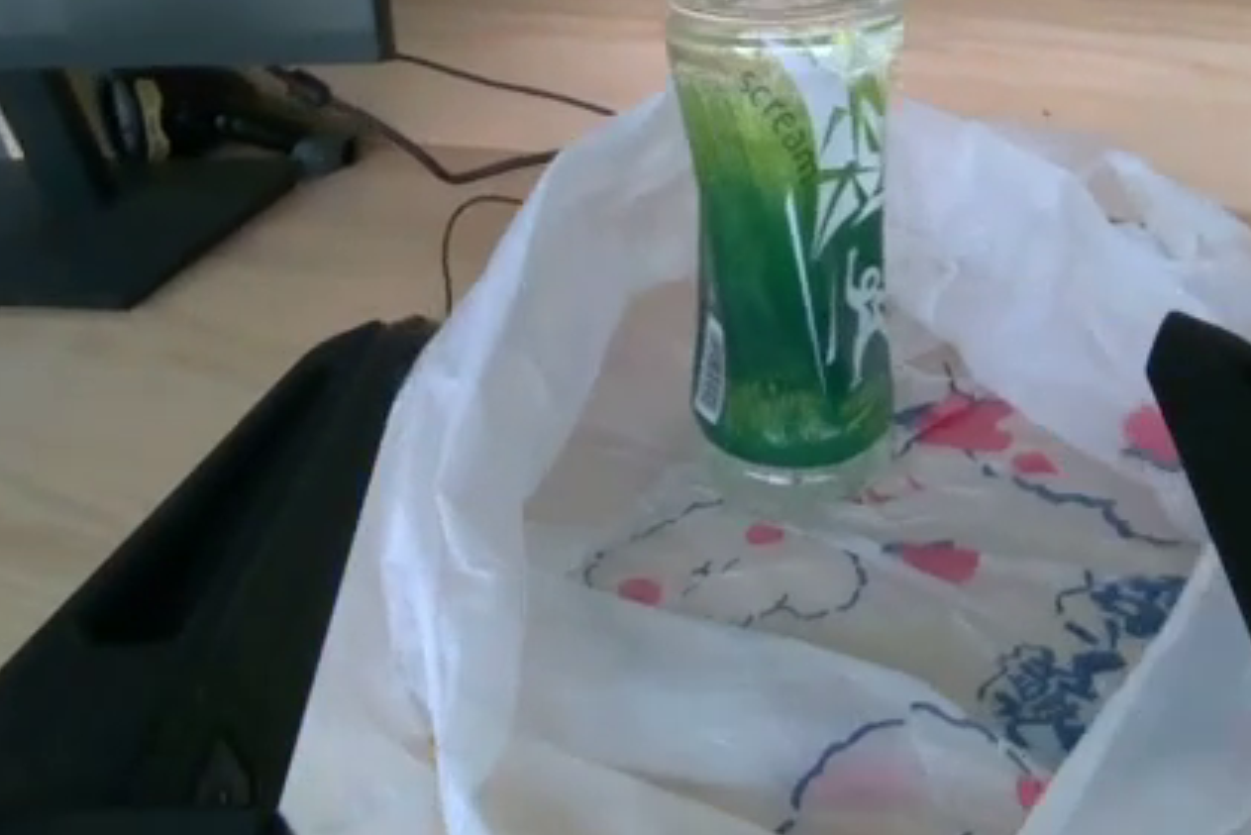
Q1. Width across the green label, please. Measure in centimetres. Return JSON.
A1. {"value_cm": 5.2}

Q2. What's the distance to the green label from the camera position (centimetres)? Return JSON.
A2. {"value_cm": 26.3}

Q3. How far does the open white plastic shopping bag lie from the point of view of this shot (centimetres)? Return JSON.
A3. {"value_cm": 26.8}

